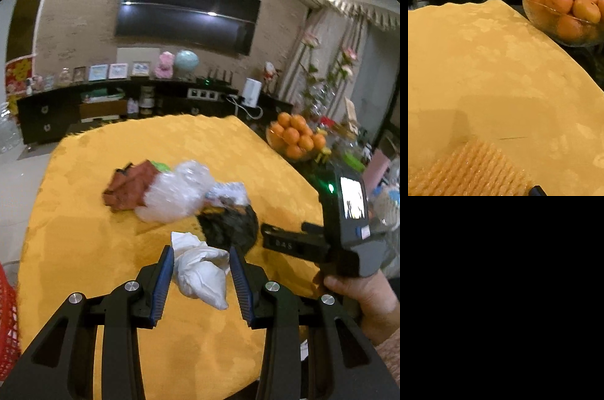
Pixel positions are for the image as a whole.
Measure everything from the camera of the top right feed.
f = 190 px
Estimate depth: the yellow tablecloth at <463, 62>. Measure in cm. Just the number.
23.5
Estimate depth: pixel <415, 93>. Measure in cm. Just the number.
17.9
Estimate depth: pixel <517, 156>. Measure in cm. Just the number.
13.8
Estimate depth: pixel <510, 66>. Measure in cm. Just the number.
23.6
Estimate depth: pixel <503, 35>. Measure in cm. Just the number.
31.7
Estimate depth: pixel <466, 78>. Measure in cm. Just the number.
20.7
